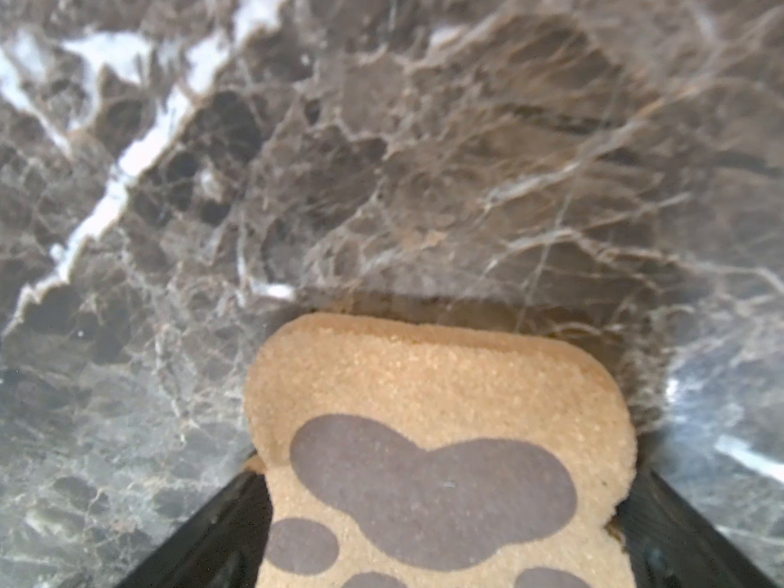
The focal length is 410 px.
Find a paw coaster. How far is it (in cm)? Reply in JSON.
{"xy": [447, 445], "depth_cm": 9.0}
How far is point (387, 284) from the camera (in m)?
0.09
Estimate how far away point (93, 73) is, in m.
0.09
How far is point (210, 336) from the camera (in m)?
0.10
